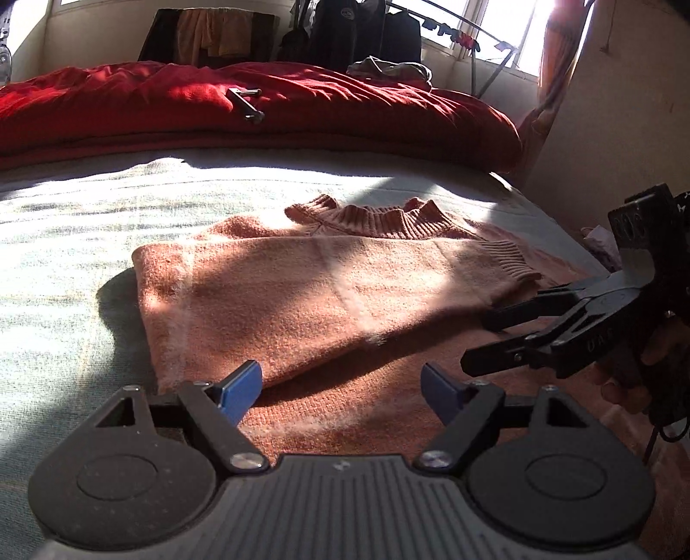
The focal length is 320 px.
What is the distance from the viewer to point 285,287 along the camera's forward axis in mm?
223

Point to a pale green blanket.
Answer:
(64, 258)

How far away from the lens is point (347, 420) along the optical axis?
16.0 centimetres

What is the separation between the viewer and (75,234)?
23.3 cm

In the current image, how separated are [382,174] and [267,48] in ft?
4.36

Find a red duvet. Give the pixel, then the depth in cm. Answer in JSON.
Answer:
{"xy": [215, 112], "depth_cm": 44.5}

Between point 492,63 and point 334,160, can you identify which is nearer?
point 334,160

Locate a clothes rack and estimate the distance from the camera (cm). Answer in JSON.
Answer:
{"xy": [357, 30], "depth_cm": 104.9}

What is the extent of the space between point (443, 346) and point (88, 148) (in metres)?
0.57

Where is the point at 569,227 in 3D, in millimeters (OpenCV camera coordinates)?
(1220, -338, 1378)

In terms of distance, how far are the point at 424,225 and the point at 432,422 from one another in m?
0.25

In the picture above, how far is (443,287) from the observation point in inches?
10.56

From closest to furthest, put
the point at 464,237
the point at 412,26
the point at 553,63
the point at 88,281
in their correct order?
the point at 88,281 → the point at 464,237 → the point at 553,63 → the point at 412,26

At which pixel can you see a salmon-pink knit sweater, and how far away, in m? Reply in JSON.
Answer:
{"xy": [311, 293], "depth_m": 0.223}

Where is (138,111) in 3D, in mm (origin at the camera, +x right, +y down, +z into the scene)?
(-334, -296, 391)

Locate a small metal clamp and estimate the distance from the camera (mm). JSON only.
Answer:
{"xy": [248, 105], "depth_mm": 470}

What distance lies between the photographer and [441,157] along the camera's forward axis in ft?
2.28

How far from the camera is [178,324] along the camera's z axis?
0.570ft

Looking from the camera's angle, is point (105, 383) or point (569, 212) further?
point (569, 212)

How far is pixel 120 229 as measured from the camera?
0.26 m

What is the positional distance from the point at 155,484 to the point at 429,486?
0.172ft

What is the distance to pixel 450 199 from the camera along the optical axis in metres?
0.49
